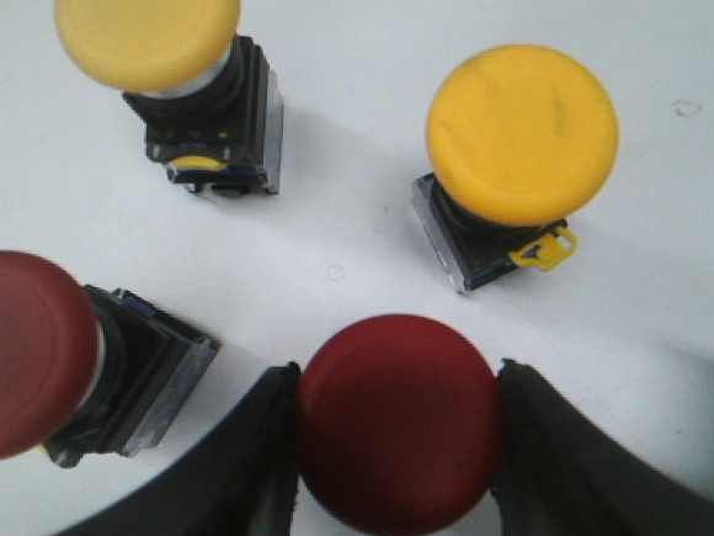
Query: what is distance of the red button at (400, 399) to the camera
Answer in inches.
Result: About 4.3 inches from the camera.
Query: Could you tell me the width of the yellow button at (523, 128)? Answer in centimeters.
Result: 3.8 centimeters
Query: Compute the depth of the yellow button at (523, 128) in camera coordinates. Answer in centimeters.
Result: It's 12.0 centimeters away.
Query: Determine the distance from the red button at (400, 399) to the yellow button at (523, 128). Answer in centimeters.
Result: roughly 5.8 centimeters
